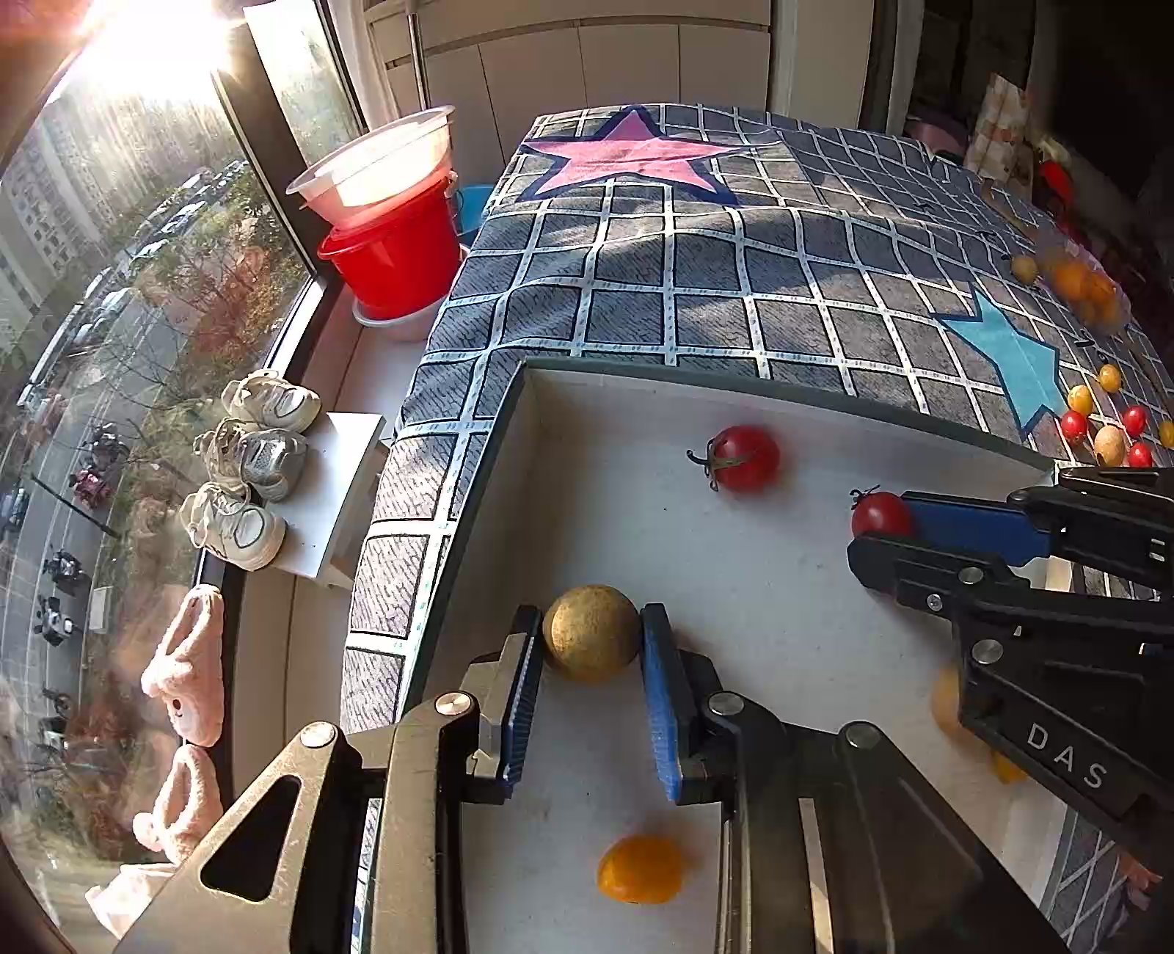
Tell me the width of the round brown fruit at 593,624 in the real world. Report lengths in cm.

2.4 centimetres

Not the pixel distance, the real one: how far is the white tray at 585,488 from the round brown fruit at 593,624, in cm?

5.6 centimetres

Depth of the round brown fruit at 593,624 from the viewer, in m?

0.108 metres

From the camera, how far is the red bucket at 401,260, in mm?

815 millimetres

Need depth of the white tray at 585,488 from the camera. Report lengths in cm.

15.2 centimetres

